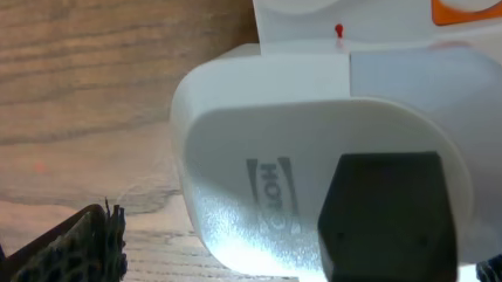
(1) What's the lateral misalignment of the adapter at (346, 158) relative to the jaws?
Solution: Just about 1.3 centimeters to the right.
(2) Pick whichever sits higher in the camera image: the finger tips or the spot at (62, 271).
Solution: In the camera image, the finger tips appear higher than the spot at (62, 271).
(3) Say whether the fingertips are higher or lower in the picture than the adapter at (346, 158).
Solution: In the picture, the fingertips appear lower than the adapter at (346, 158).
